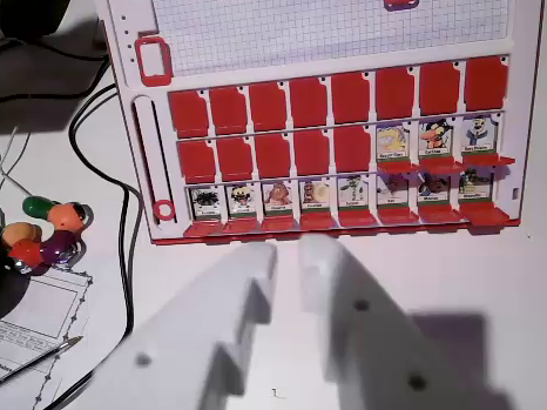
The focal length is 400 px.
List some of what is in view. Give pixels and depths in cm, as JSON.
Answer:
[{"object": "printed sheet", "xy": [34, 318], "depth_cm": 34.9}, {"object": "pen", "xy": [5, 381], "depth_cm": 32.9}, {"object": "small coloured toy", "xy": [56, 246], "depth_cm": 35.6}]

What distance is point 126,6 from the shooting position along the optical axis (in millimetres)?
292

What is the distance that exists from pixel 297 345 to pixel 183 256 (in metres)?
0.12

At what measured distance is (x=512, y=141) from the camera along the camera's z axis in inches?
12.33

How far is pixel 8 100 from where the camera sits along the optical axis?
45.9 cm

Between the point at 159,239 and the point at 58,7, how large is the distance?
35.0 centimetres

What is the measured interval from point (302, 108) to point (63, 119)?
11.20 inches

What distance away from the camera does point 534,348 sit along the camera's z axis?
304 millimetres

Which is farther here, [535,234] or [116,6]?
[535,234]

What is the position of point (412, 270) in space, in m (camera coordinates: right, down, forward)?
(0.112, 0.053, 0.335)

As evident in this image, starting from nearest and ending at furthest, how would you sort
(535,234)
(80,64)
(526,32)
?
(526,32) → (535,234) → (80,64)

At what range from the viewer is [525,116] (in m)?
0.30

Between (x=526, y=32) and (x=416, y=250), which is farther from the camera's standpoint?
(x=416, y=250)

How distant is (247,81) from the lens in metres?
0.31

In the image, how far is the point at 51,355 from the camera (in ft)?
1.10

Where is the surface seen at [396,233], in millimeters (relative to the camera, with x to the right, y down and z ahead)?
(103, 24, 348)

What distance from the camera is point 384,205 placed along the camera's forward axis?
1.117ft

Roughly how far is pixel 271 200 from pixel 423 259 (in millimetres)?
132
